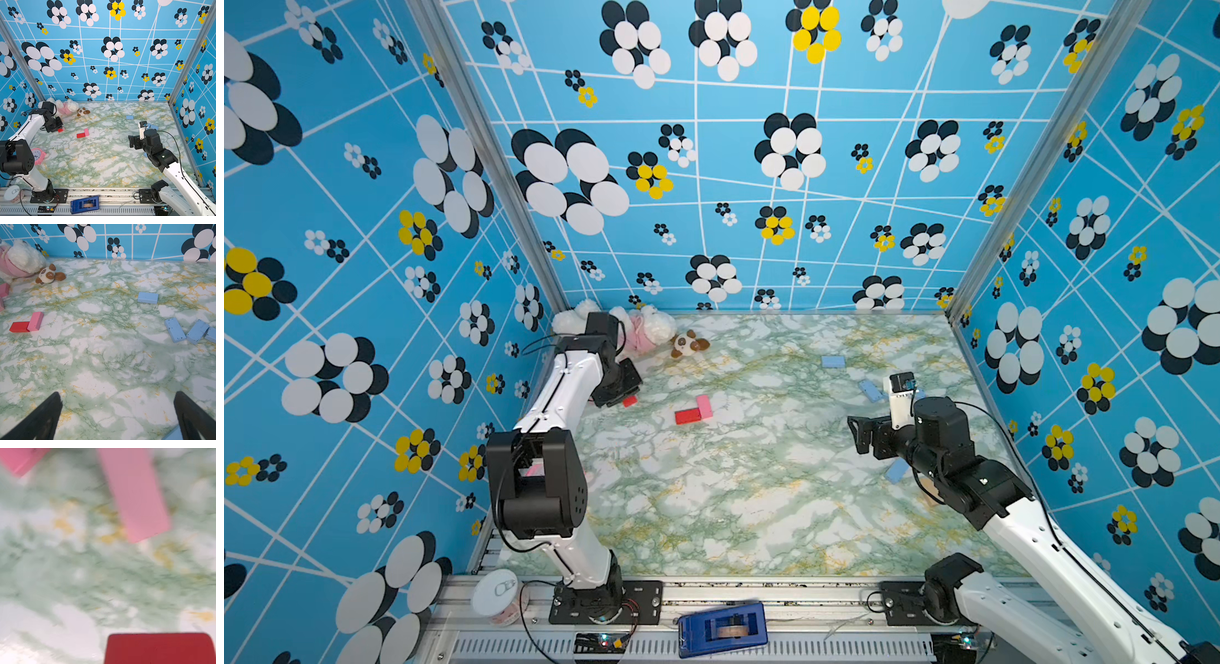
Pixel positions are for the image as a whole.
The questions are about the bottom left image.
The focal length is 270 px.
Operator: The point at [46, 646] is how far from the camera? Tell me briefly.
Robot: Its depth is about 20.3 cm.
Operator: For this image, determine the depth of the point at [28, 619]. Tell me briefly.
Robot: Looks like 20.0 cm.
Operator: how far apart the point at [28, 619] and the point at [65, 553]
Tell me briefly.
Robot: It's about 5.0 cm.
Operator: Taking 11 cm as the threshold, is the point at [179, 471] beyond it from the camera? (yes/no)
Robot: Yes.
